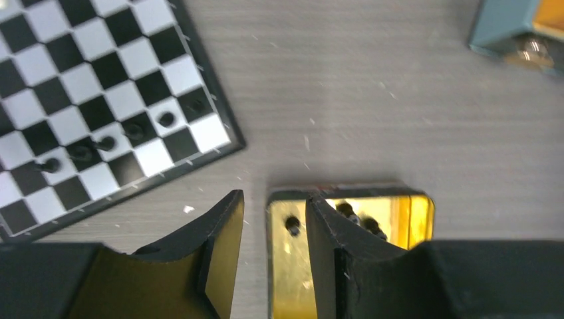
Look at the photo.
**Say the depth of the point at (180,149).**
300 millimeters

**the point at (432,46) further than 700 millimeters from cam
(yes/no)**
No

**What is the Euclidean distance between the point at (180,149) and the point at (432,46)?**
295 millimeters

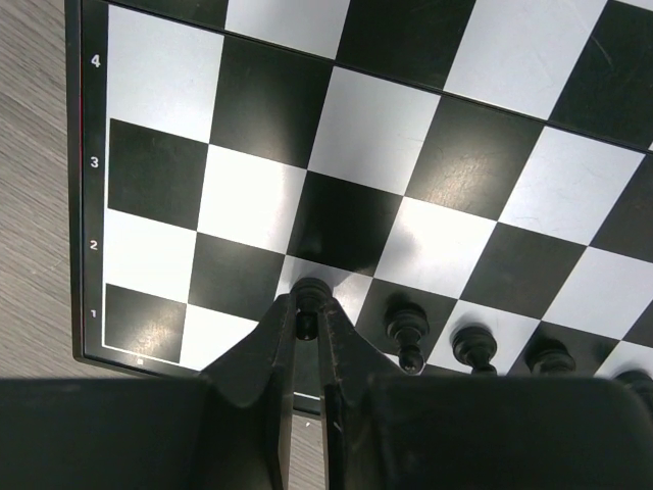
**Say the depth of the point at (44,265).**
180 millimeters

**the point at (257,394) further than 30 millimeters from cam
(yes/no)**
Yes

**What is the Euclidean distance between the point at (329,111) and the point at (44,265)?**
138 millimeters

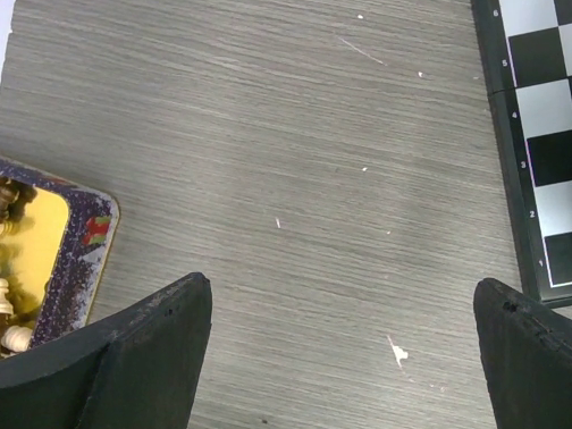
**Say the depth of the point at (495,223).**
311 millimeters

**the point at (165,336) further than 60 millimeters from cam
(yes/no)**
Yes

**What is the Euclidean distance between the point at (495,223) and the point at (546,320)?**
230 millimeters

